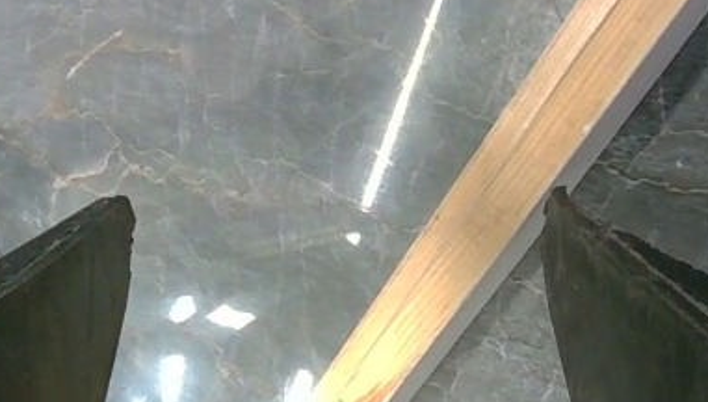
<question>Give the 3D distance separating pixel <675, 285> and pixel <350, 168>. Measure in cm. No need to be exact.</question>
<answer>~11 cm</answer>
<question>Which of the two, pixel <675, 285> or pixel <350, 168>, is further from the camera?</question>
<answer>Pixel <350, 168> is more distant.</answer>
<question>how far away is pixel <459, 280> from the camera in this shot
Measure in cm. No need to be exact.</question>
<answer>That's 17 cm.</answer>
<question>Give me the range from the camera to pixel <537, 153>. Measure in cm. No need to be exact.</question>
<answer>The depth is 15 cm.</answer>
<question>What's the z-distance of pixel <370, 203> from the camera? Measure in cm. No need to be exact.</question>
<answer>Somewhere near 20 cm.</answer>
